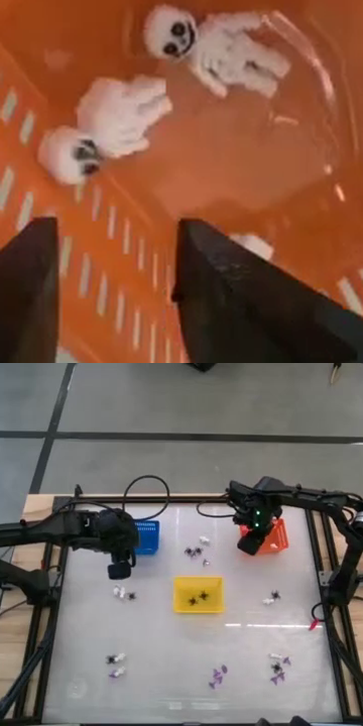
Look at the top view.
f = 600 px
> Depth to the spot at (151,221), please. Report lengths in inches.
6.9 inches
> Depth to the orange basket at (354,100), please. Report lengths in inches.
6.5 inches
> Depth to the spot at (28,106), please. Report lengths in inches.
5.6 inches
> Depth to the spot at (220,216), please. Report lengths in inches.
7.0 inches
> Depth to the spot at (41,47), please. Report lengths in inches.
5.6 inches
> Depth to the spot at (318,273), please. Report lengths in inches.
7.6 inches
